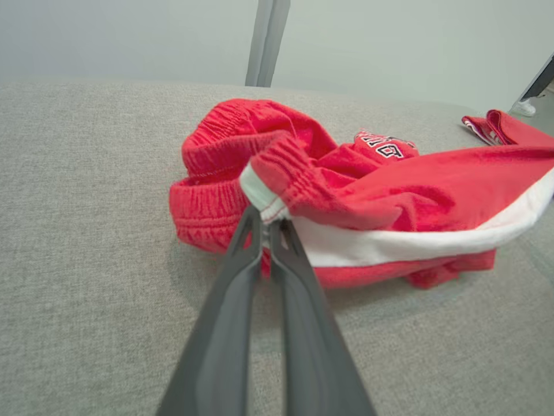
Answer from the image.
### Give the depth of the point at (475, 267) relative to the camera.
7.7 inches

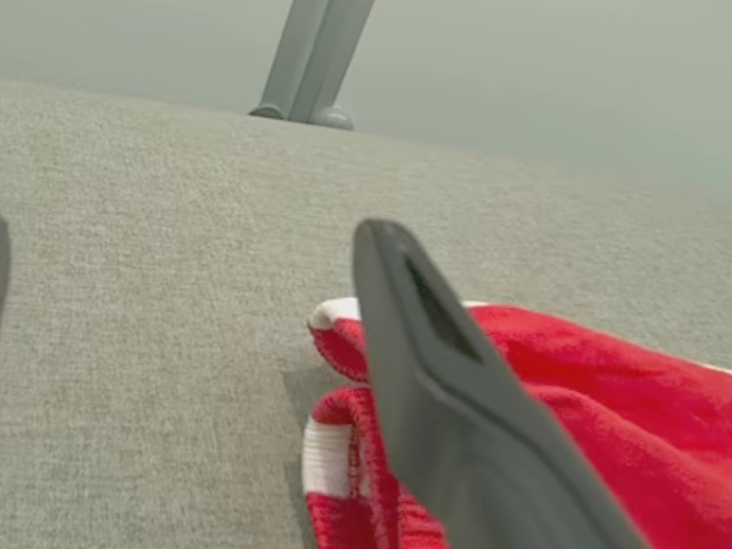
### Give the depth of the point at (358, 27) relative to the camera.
29.4 inches

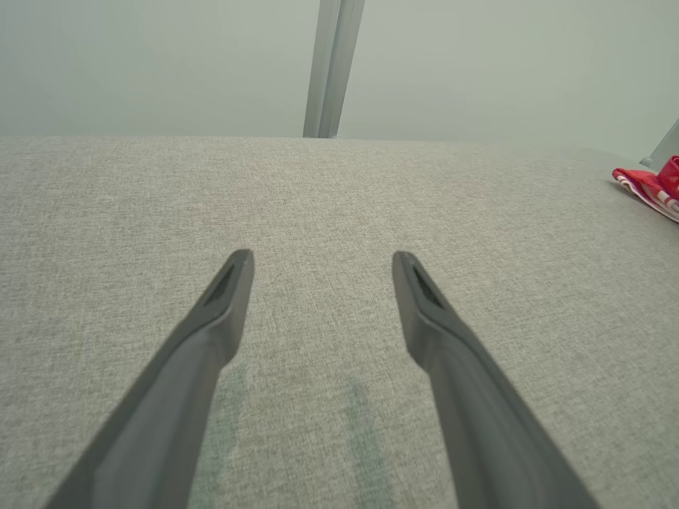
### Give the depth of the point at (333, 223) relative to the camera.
8.5 inches

